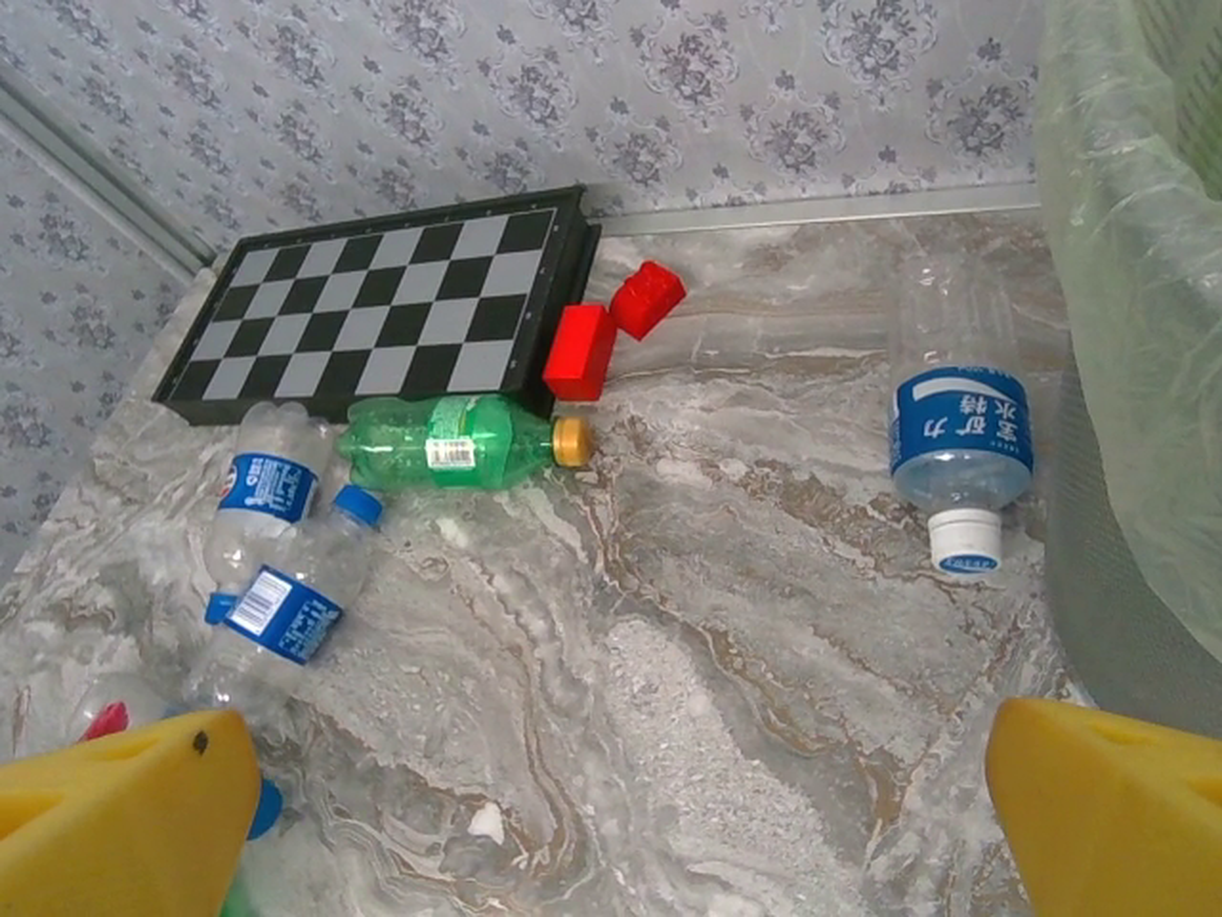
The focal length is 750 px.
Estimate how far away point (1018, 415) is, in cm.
33.9
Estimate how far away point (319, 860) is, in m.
0.411
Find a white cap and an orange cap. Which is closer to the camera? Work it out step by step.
White cap: at (965, 537), depth ≈ 32.9 cm
Orange cap: at (571, 444), depth ≈ 45.0 cm
Comparison: 32.9 < 45.0
Closer to the camera: white cap
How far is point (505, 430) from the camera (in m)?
0.454
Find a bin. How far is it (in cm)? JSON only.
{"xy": [1146, 287], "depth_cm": 11.0}
